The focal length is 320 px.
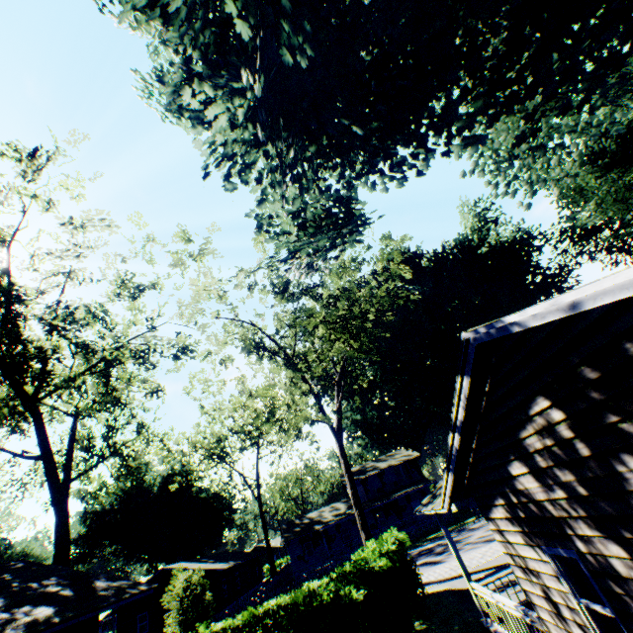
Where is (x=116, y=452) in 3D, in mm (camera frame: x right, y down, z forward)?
(-11667, 7922, 18438)

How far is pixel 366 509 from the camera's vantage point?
37.9 m

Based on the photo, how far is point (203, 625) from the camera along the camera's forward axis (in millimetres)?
16406

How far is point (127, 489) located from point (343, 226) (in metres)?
61.9

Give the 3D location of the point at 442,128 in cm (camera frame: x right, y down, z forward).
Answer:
(289, -432, 725)

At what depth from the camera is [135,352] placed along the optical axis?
1542 centimetres

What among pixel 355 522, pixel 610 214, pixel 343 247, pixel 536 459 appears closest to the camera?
pixel 536 459

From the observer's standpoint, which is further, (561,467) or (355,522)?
(355,522)

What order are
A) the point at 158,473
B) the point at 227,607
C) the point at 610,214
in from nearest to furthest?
1. the point at 610,214
2. the point at 227,607
3. the point at 158,473

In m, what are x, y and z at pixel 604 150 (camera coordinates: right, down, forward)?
(22.72, -13.05, 24.94)

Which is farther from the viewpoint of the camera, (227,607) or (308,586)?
(227,607)

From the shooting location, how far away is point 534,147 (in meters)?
9.84

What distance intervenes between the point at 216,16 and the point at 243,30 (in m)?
3.41

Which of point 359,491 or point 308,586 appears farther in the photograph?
point 359,491

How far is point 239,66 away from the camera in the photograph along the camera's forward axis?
216 inches

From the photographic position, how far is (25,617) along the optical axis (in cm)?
637

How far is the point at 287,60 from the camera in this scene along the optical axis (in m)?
3.27

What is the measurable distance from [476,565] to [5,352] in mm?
26792

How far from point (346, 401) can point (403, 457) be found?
13.3m

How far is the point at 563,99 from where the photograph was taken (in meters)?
9.62

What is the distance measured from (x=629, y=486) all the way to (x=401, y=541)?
46.4 feet

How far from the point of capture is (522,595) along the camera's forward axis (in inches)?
449

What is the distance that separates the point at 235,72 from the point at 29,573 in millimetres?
14048
